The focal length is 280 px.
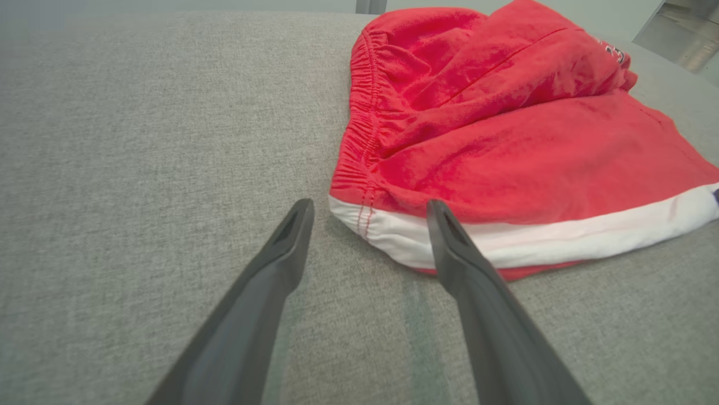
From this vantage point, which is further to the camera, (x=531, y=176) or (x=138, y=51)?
(x=138, y=51)

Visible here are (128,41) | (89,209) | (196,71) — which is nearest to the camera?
(89,209)

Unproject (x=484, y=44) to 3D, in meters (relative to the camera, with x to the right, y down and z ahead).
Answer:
(0.074, -0.094, 0.162)

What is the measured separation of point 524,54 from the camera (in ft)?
0.512

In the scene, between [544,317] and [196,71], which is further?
[196,71]

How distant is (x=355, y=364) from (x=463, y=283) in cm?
5.3

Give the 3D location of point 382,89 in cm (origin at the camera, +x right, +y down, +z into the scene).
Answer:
(1.5, -7.1, 17.5)

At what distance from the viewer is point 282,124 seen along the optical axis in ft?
0.536

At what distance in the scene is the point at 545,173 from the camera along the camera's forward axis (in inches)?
5.40

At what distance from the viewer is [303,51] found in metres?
0.223

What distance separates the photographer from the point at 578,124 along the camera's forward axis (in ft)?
0.549

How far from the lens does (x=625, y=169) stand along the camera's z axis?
16.9 cm

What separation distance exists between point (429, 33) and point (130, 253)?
8.93 inches

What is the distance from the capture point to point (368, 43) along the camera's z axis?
7.38 inches

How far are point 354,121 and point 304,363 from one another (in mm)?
115

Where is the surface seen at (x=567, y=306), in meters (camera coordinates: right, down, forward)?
(0.094, 0.047, 0.125)

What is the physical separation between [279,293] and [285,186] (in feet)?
0.232

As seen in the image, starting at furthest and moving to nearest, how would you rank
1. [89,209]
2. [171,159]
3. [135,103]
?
[135,103]
[171,159]
[89,209]

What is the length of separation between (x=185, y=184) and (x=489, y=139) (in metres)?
0.148

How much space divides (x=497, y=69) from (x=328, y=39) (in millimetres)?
153

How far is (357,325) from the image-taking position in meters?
0.108

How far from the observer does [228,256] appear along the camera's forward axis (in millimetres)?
115

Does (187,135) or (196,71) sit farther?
(196,71)
